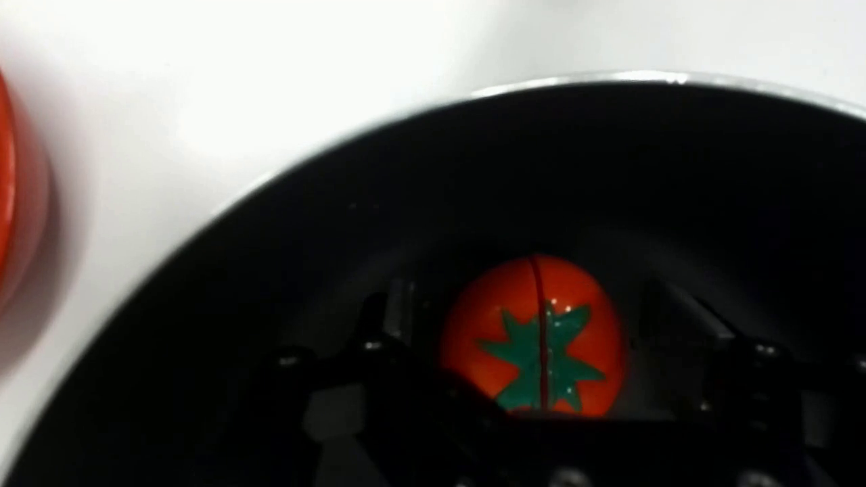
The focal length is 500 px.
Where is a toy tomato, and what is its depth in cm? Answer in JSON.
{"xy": [533, 335], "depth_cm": 13.7}
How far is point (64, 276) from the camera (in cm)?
19.5
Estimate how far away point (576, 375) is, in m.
0.140
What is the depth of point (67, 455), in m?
0.110
